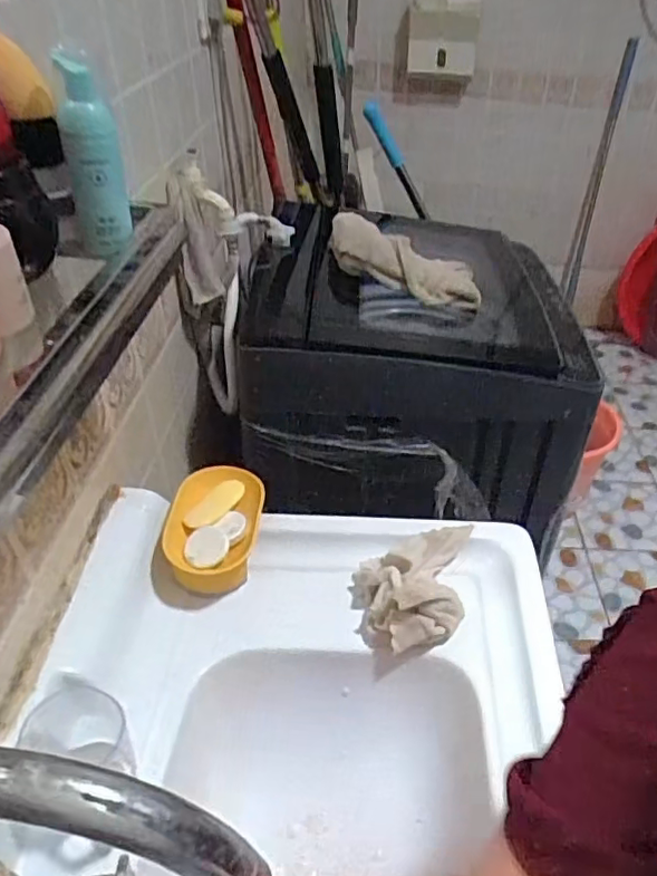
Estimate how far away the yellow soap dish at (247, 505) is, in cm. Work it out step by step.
Endpoints: (212, 466), (212, 596)
Physical size ≈ 14.5 cm
Apparent size = 596 - 466 = 130 px
Focal length ≈ 630 px
Depth = focal length · physical size / apparent size = 630 · 14.5 / 130 = 70.3 cm
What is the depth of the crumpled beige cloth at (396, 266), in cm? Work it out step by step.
Endpoints: (331, 232), (481, 302)
Physical size ≈ 25.9 cm
Apparent size = √((481 - 331)² + (302 - 232)²) = 166 px
Depth = focal length · physical size / apparent size = 630 · 25.9 / 166 = 98.3 cm
